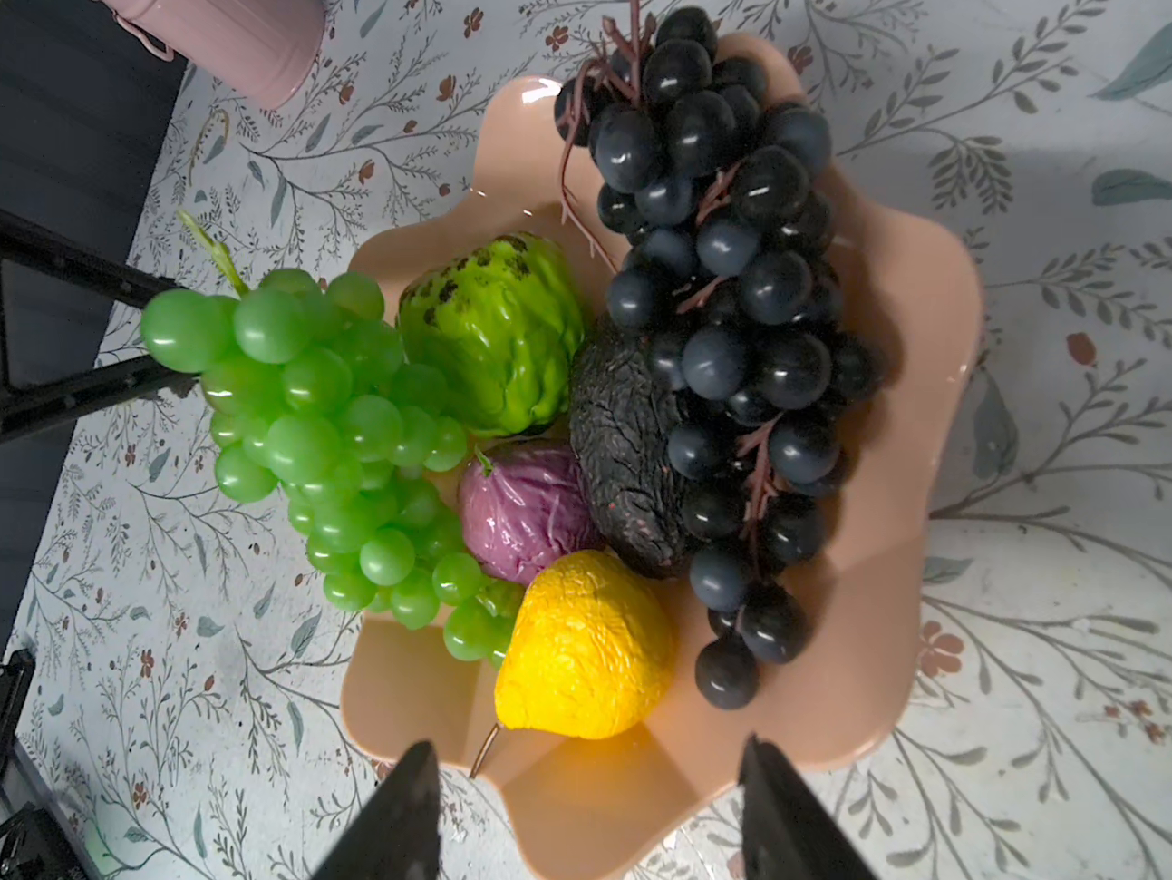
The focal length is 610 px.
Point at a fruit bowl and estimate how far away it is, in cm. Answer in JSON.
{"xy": [598, 799], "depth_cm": 18.0}
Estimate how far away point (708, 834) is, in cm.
21.4
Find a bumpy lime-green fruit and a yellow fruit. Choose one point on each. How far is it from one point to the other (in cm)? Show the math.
Bumpy lime-green fruit: at (495, 319), depth ≈ 20.8 cm
Yellow fruit: at (586, 675), depth ≈ 17.7 cm
Difference in the image plane ≈ 10.6 cm
Depth difference = 20.8 - 17.7 = 3.1 cm
Straight-line distance = √(difference in the image plane² + depth difference²) = √(10.6² + 3.1²) = 11.0 cm
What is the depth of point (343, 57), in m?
0.435
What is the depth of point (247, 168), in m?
0.479
